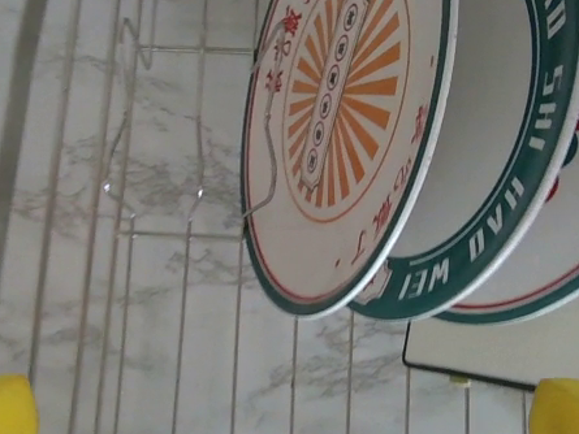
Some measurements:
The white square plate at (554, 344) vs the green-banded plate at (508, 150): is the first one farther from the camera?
yes
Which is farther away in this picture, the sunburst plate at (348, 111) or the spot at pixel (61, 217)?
spot at pixel (61, 217)
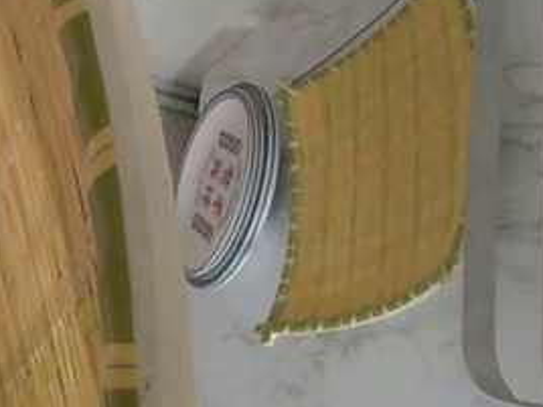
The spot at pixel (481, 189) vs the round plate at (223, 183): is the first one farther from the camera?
no
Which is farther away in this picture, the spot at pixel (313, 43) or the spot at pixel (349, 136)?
spot at pixel (313, 43)
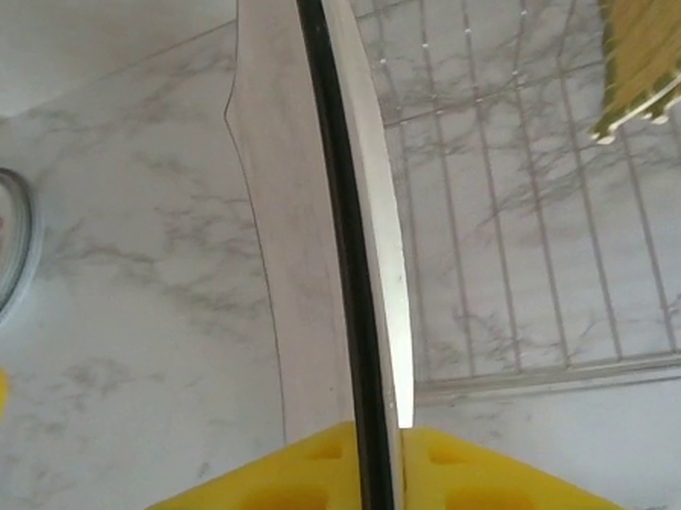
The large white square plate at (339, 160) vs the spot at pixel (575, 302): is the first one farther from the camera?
no
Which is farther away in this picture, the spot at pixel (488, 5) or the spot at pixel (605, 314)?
spot at pixel (488, 5)
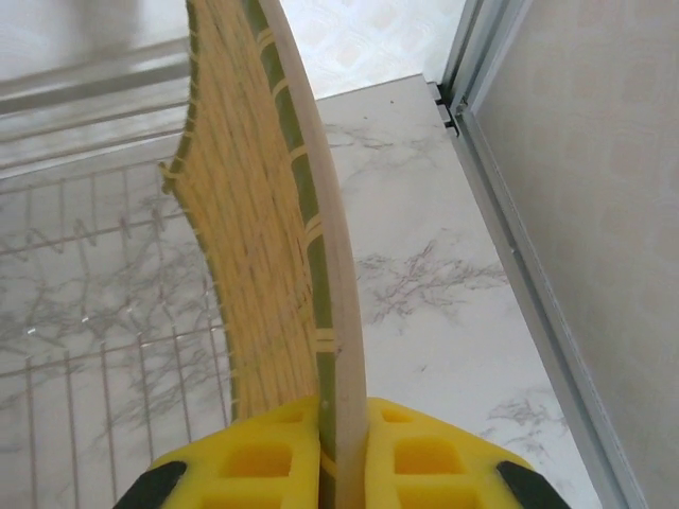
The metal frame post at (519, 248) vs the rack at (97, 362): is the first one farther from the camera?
yes
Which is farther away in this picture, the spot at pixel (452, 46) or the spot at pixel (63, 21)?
spot at pixel (452, 46)
